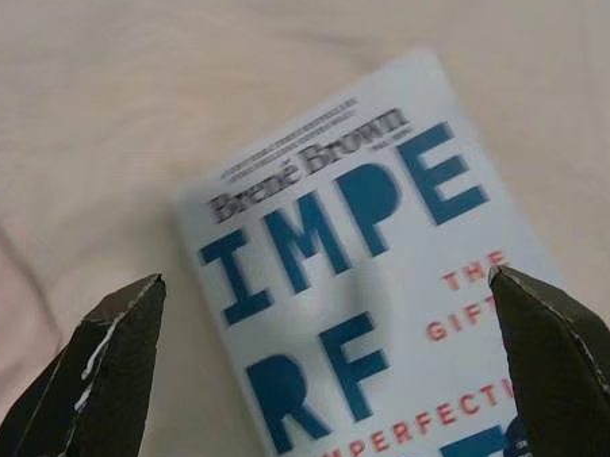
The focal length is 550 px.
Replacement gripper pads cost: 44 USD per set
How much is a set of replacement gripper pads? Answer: A set of replacement gripper pads costs 44 USD.
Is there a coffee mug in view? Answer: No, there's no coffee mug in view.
How much distance separates the camera from the book near 394,326 in millimeters? Answer: 233
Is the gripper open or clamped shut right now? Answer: The gripper is open, with its two fingers apart.
What's the camera's distance to the spot at pixel 107,99 in millimeters? Answer: 278
Find the depth of the spot at pixel 34,456. Report lengths in millimeters. Answer: 65
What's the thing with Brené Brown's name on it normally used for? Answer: It's a book, so it's used for reading.
please estimate depth for the spot at pixel 50,173
Report lengths in millimeters. Answer: 270
